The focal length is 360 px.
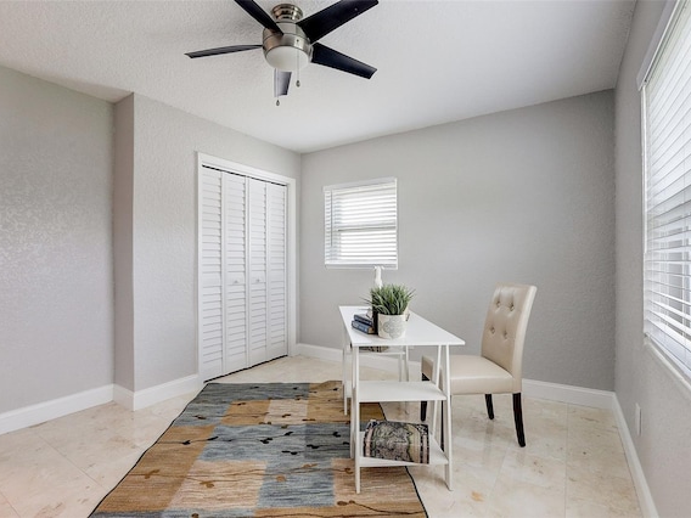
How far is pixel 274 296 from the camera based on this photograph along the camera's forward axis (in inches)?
160

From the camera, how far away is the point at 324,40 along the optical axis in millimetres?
2148

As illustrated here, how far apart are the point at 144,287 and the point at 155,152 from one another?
1.08m

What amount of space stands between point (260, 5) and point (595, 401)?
341cm

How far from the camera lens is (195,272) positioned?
3.21 metres

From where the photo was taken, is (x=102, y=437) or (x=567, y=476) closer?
(x=567, y=476)

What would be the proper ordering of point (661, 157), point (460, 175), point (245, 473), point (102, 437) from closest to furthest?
point (661, 157)
point (245, 473)
point (102, 437)
point (460, 175)

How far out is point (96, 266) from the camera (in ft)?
9.21

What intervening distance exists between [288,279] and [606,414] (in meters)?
3.12

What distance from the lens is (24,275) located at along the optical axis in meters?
2.45

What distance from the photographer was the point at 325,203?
416cm

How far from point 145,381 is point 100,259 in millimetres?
1021

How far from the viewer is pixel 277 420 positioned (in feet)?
8.27

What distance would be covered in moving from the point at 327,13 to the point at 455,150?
2014mm

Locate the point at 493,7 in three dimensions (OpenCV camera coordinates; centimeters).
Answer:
(75, -127, 185)

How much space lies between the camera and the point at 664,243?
153cm

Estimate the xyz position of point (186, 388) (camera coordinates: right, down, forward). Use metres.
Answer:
(-1.37, 1.12, 3.11)

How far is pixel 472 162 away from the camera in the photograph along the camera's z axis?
3251 millimetres

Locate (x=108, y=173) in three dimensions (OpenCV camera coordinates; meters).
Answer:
(-1.91, -0.69, 2.89)

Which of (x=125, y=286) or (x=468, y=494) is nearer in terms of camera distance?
(x=468, y=494)

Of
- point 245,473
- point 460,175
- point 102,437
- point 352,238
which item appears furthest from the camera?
point 352,238

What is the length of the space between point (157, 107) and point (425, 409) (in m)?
3.09
